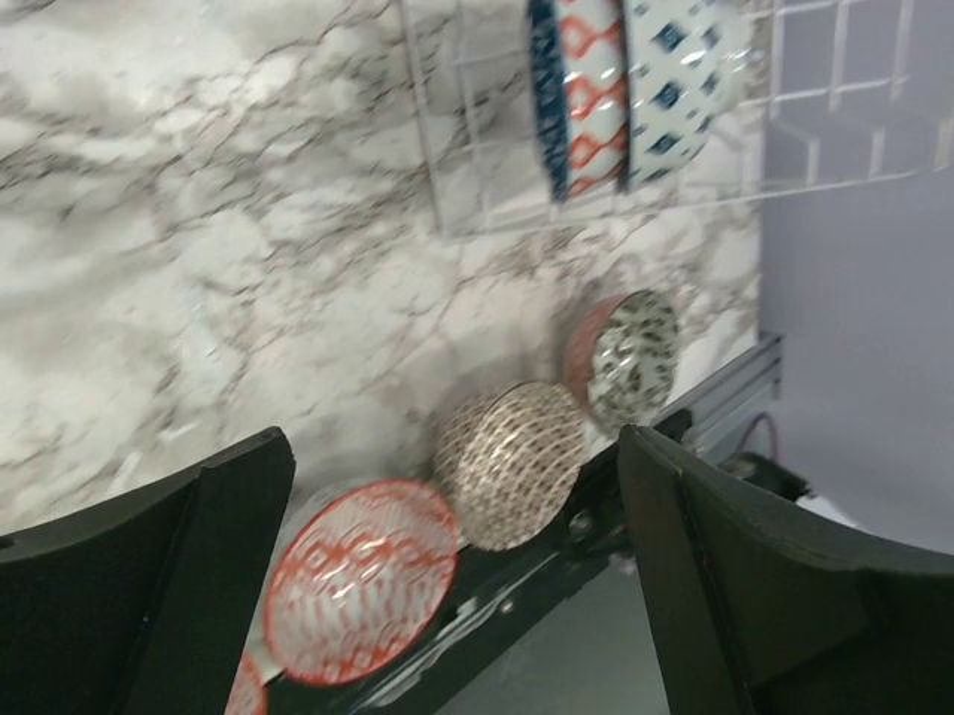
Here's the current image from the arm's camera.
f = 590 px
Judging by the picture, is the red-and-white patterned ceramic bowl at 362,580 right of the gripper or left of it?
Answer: Left.
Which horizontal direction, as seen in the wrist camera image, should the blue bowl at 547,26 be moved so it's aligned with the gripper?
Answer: Left.
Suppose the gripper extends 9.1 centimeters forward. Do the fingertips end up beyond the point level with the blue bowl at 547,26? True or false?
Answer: False.
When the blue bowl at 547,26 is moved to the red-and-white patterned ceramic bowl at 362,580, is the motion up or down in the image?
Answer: Down.
